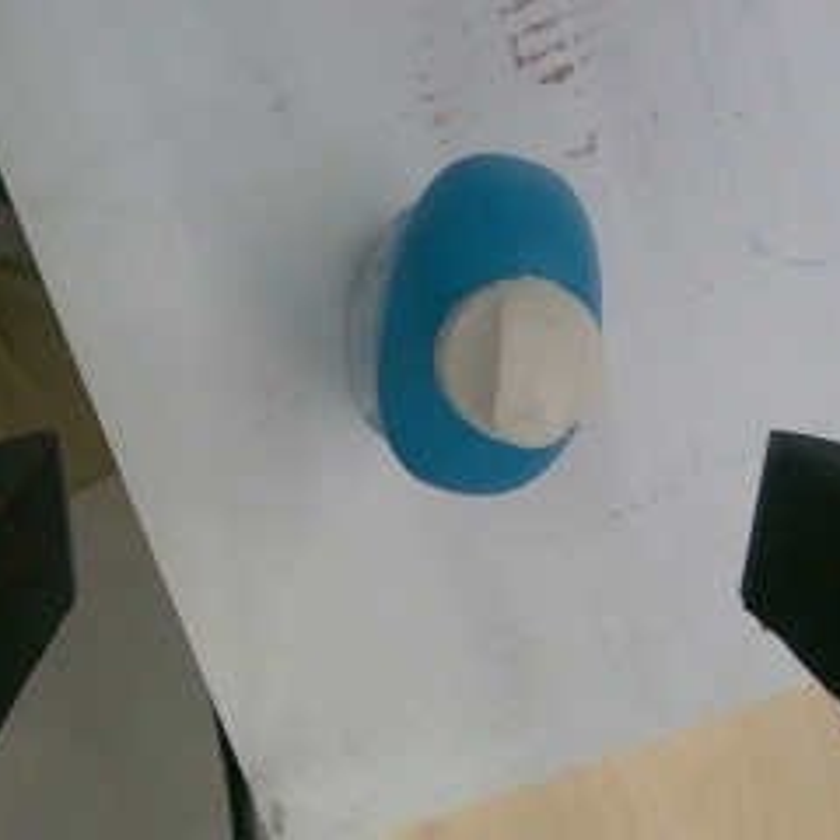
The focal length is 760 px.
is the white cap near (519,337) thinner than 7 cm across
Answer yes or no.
Yes
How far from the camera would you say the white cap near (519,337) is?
Approximately 5.7 in.
